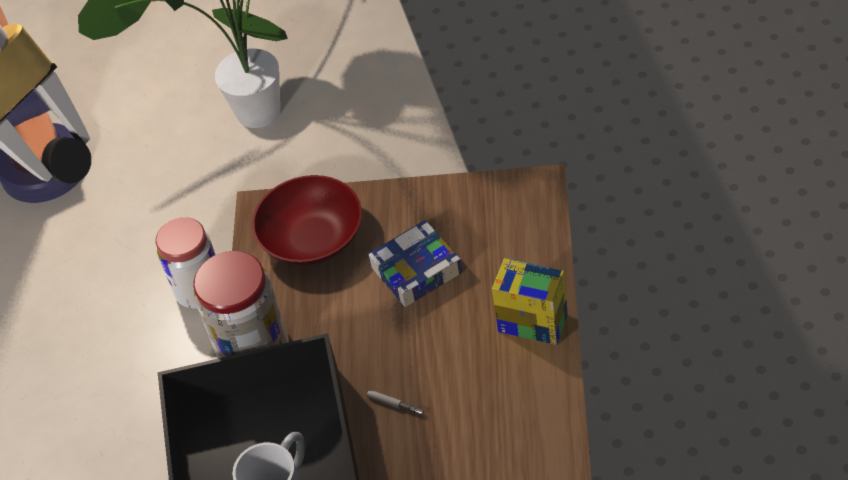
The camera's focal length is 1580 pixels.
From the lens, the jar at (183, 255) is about 1.88 meters away.
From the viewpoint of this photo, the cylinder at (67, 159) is 1.65 meters away.
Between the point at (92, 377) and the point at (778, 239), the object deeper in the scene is the point at (778, 239).
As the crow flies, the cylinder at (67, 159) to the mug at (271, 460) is 0.40 meters.
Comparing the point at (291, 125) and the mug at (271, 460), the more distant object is the point at (291, 125).
